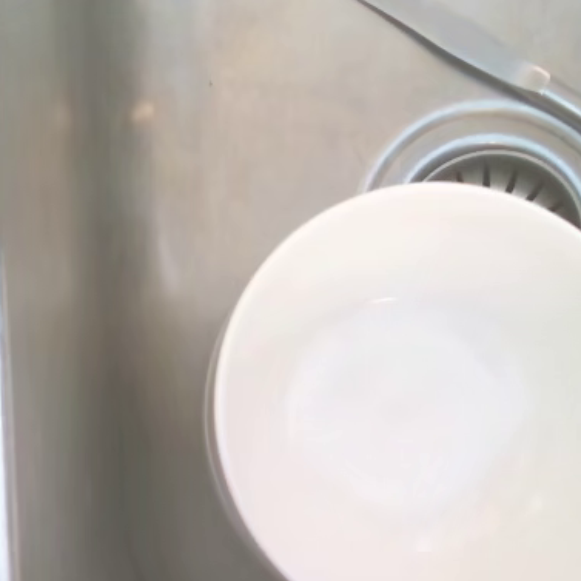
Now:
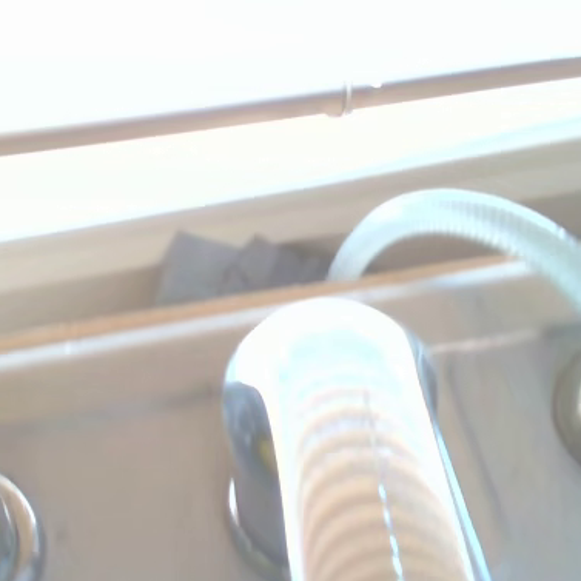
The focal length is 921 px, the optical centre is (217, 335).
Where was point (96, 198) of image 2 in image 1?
out of view
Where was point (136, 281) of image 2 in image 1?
out of view
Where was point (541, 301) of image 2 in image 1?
out of view
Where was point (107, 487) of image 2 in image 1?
out of view
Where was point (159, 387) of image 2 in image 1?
out of view
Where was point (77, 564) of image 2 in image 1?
out of view
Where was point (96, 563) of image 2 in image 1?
out of view
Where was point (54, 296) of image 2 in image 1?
out of view
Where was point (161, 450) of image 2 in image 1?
out of view
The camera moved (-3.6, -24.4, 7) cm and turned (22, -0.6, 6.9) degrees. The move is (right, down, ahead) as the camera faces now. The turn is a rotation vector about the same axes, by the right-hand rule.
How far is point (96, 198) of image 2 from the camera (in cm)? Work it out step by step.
Same point in image 1: out of view, so can't triangulate
Depth: about 43.5 cm
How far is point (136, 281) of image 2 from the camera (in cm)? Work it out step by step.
Same point in image 1: out of view, so can't triangulate
Depth: about 44.5 cm
